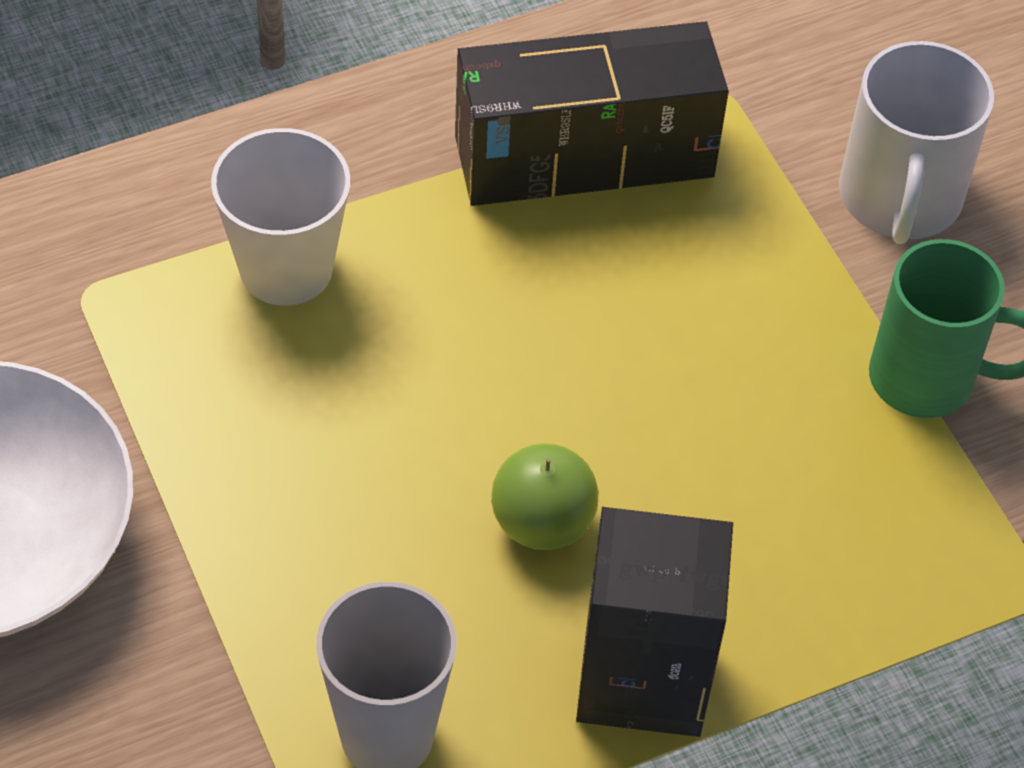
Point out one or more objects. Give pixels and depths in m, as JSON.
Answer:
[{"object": "cup", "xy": [282, 199], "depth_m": 1.574}, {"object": "mug", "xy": [907, 165], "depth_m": 1.562}]

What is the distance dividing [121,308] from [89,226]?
7.4 centimetres

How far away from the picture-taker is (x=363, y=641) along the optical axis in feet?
4.442

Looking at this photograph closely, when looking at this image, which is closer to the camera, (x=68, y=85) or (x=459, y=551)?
(x=459, y=551)

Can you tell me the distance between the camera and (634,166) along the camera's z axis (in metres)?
1.615

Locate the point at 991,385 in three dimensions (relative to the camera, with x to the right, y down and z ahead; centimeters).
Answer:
(30.7, 0.1, 155.4)

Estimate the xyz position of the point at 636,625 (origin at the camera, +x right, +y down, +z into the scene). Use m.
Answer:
(0.067, 0.129, 1.302)

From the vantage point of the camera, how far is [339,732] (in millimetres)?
1357

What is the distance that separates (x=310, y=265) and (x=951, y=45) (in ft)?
1.667

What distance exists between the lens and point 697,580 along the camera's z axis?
130.1cm

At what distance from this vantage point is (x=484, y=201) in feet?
5.302

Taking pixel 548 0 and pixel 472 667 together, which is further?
pixel 548 0

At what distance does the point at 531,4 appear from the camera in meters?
2.758

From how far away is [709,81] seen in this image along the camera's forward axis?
1.573 m

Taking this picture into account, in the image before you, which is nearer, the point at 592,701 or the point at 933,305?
the point at 592,701

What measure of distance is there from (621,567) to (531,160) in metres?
0.380

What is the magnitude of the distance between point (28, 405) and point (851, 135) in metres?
0.560

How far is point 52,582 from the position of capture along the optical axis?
4.702 feet
